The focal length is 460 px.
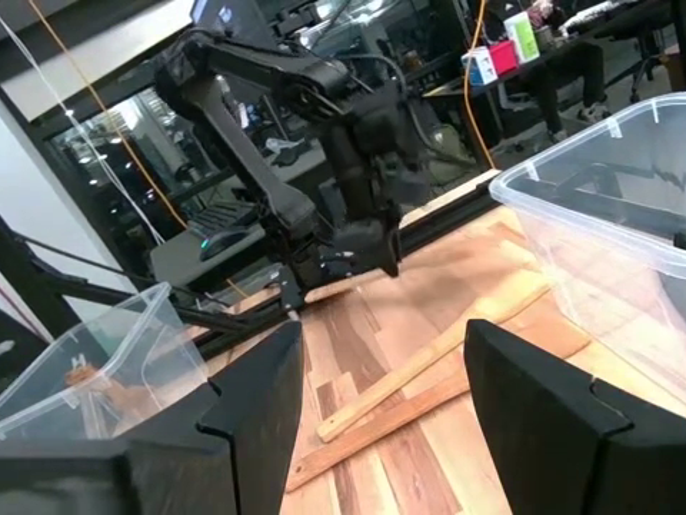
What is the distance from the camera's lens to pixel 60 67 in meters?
3.502

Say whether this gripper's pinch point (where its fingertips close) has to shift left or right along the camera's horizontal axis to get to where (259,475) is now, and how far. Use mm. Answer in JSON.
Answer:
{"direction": "left", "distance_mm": 24}

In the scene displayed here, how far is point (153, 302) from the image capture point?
60.1cm

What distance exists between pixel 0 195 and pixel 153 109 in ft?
4.130

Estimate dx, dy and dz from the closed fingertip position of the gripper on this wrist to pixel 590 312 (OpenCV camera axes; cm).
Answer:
(20.0, 2.9, 28.1)

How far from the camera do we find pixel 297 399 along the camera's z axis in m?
0.095

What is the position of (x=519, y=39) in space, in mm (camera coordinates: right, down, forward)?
(913, -1128, 2361)

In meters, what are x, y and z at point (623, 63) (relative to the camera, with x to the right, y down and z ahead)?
(2.195, -1.514, 3.548)

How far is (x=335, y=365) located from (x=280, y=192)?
0.279 meters

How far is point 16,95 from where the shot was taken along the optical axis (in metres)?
3.460

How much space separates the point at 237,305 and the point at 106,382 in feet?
1.387

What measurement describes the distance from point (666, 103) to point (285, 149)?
99.8 centimetres

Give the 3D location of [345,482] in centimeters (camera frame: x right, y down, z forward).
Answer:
(0.2, 19.2, 39.2)

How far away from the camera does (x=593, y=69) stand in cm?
314.1

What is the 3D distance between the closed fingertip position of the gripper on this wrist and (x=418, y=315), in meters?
0.477

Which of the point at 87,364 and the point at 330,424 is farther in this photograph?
the point at 87,364

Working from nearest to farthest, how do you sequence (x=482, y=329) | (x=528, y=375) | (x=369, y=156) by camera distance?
(x=528, y=375)
(x=482, y=329)
(x=369, y=156)

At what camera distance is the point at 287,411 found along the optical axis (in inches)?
3.41

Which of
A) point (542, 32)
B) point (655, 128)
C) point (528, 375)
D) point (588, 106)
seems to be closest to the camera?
point (528, 375)

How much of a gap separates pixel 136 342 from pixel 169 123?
140.40 inches

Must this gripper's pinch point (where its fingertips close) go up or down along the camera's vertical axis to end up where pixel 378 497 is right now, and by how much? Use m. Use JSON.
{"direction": "down", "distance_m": 0.172}

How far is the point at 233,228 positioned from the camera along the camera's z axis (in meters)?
1.148

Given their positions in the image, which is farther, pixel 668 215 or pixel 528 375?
pixel 668 215

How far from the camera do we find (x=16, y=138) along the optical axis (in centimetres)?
331.7

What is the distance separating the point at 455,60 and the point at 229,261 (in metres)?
3.184

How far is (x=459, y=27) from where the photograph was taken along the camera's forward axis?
3535 millimetres

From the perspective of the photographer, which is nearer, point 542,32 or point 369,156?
point 369,156
